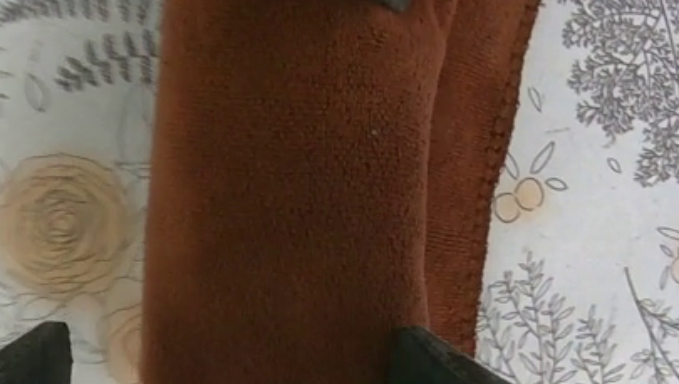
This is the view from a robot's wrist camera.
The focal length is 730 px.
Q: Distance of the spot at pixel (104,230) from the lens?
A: 7.5 in
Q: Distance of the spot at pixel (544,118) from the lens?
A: 8.9 in
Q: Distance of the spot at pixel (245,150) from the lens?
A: 5.9 in
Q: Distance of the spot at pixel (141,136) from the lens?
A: 7.6 in
